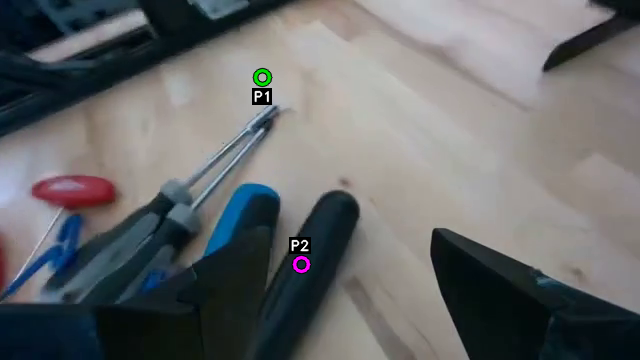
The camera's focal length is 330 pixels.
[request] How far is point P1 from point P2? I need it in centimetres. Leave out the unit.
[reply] 20.9
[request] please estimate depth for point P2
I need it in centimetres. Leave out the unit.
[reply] 16.5
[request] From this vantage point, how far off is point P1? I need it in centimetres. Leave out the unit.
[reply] 31.0
